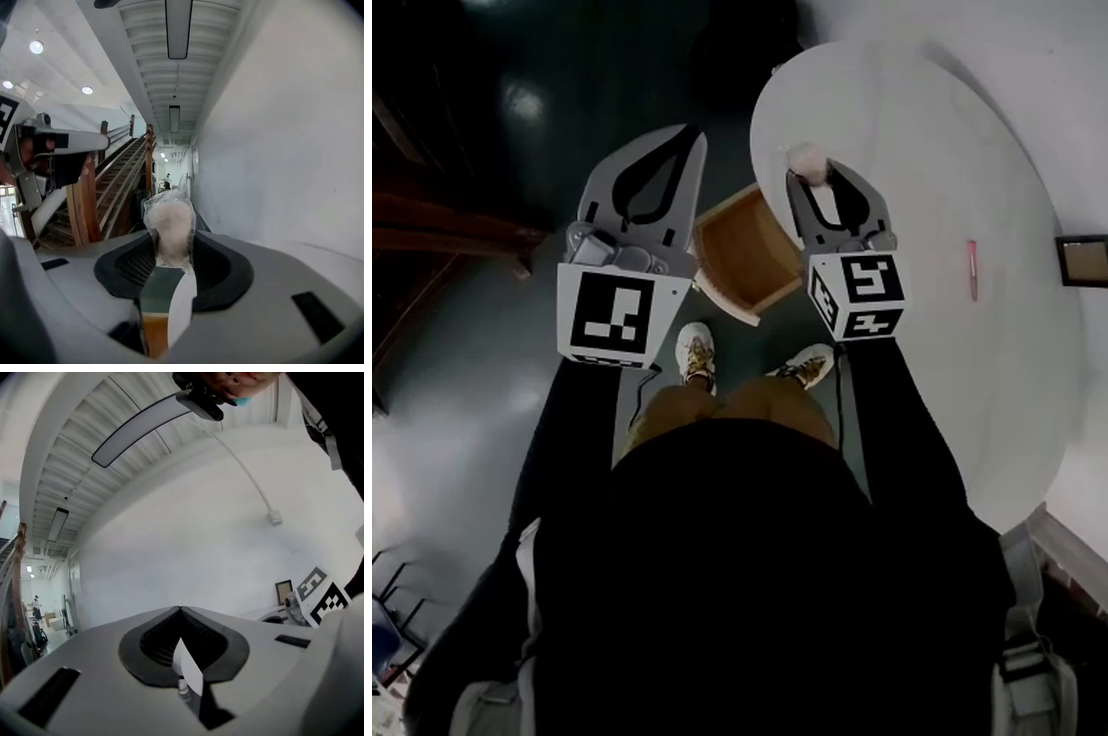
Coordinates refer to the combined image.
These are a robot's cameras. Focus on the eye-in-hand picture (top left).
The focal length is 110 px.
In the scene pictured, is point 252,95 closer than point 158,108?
Yes

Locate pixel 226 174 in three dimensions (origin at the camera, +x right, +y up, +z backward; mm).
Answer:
(532, 86, -1234)

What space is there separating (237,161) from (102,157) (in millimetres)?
3635

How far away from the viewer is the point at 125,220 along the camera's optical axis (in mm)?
1598

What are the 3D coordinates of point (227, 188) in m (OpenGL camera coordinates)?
(0.532, -0.071, -1.217)

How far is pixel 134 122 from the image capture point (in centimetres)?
473.0

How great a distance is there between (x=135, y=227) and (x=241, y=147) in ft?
7.047

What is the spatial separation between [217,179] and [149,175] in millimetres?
1848

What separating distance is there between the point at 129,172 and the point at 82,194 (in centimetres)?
111.5

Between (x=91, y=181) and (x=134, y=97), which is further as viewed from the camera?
(x=134, y=97)

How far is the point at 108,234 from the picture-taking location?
1068 millimetres

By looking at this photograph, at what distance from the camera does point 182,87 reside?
5.147ft

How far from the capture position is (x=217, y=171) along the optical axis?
60.23 inches

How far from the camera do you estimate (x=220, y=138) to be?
1365 millimetres

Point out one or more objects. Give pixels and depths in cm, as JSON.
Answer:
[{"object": "lit corridor", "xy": [171, 167], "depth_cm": 442.2}]

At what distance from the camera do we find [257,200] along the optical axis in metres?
0.702

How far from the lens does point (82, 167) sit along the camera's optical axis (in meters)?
0.130

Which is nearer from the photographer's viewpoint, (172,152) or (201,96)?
(201,96)
